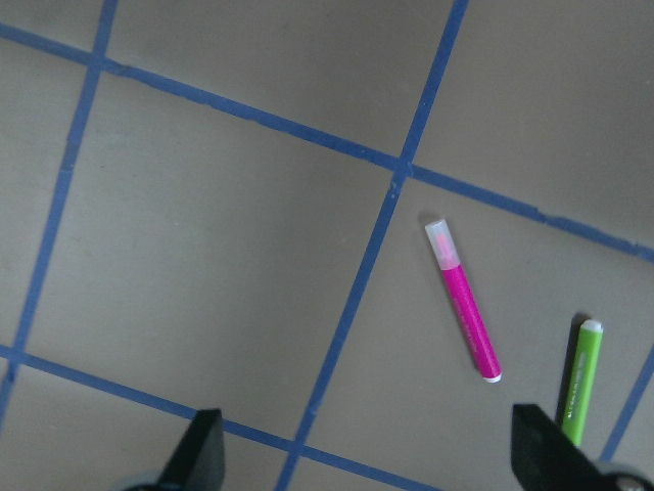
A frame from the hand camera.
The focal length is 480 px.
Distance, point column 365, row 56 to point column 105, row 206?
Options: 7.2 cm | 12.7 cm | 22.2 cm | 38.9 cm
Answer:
22.2 cm
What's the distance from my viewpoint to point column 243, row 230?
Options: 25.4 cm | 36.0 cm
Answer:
36.0 cm
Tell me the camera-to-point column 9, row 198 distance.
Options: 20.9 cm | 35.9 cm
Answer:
35.9 cm
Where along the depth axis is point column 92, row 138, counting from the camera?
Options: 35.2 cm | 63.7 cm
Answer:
35.2 cm
